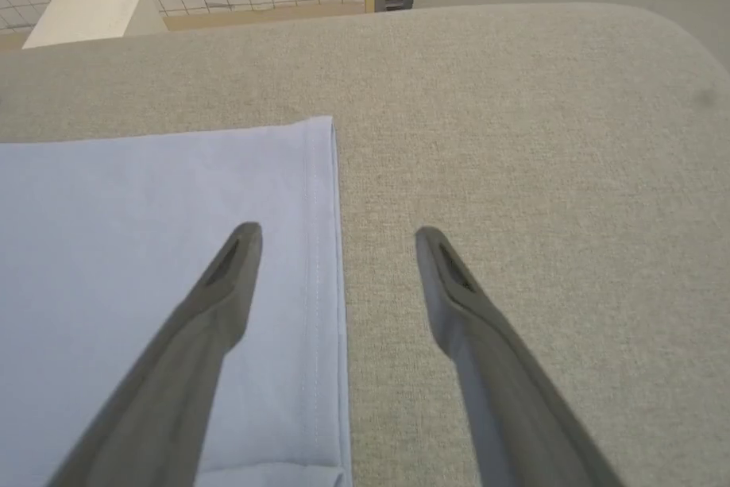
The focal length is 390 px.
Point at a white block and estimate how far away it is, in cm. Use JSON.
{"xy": [113, 13], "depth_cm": 78.3}
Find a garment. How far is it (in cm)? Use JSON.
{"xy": [15, 255], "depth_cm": 25.2}
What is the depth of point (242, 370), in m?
0.205
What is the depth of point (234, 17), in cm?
87.4
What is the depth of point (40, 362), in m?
0.217
